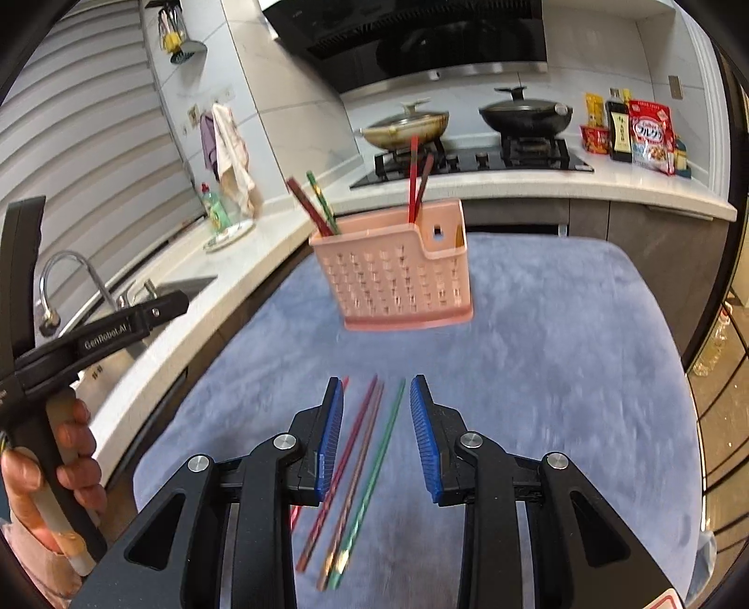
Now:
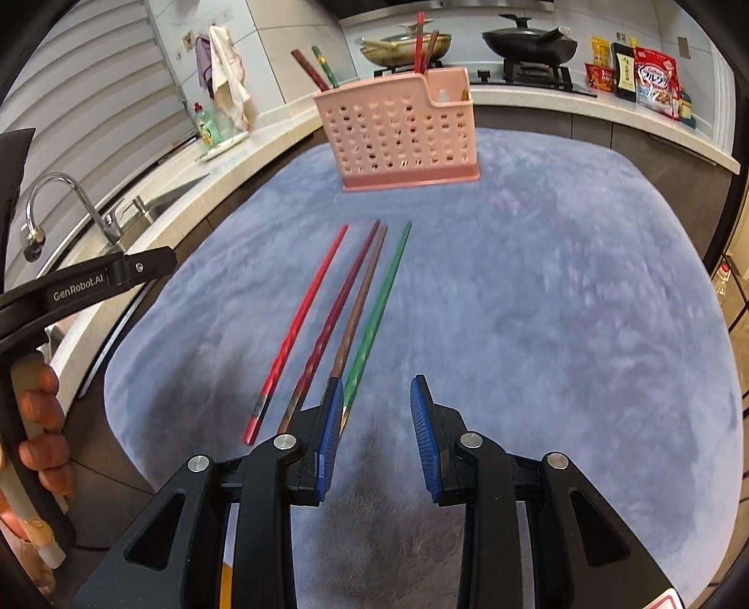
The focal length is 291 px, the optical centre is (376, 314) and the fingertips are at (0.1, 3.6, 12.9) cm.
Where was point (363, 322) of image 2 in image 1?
[361, 483]
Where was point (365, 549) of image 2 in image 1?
out of view
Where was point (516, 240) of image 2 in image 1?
[498, 401]
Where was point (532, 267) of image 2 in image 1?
[507, 433]
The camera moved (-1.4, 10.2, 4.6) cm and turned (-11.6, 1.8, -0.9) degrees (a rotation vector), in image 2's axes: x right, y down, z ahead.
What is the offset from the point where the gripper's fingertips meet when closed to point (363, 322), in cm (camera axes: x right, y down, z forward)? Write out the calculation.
In image 1: (361, 483)
Lens distortion: too large to triangulate
Depth ≈ 22.1 cm
Right of the camera = (x − centre x) × depth / focal length = (363 − 376) × 22.1 / 291 = -1.0 cm
Down from the camera = (y − centre y) × depth / focal length = (322 − 314) × 22.1 / 291 = 0.6 cm
Offset = (right, down, depth) − fingertips = (-1.0, 0.6, 22.1) − (0.1, 3.6, 12.9) = (-1.1, -3.0, 9.2) cm
Between the fingers? no
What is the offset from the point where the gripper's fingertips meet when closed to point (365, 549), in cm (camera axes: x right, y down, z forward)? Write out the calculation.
In image 1: out of view, so can't triangulate
Depth ≈ 12.1 cm
Right of the camera ≈ -0.6 cm
Down from the camera ≈ 12.9 cm
Offset = (right, down, depth) − fingertips = (-0.6, 12.9, 12.1) − (0.1, 3.6, 12.9) = (-0.7, 9.3, -0.8) cm
Between the fingers? no
